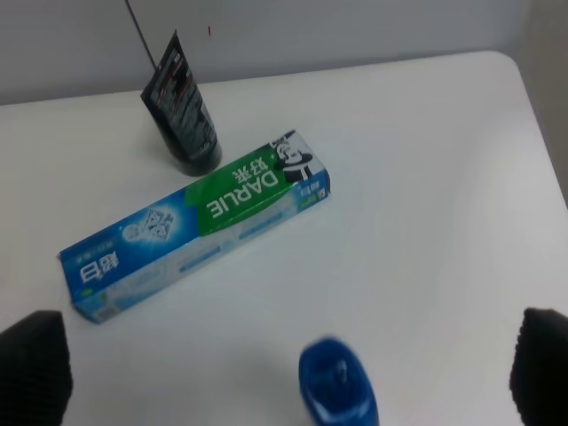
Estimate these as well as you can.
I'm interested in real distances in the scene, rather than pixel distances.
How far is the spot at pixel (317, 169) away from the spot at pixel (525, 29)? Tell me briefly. Looks like 295 mm.
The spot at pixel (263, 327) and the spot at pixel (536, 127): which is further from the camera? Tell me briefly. Looks like the spot at pixel (536, 127).
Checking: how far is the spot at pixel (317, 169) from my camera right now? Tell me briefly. 453 mm, roughly.
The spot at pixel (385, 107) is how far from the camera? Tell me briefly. It's 542 mm away.
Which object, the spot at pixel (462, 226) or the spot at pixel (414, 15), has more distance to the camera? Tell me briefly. The spot at pixel (414, 15) is the more distant one.
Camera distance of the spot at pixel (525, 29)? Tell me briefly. It's about 565 mm away.
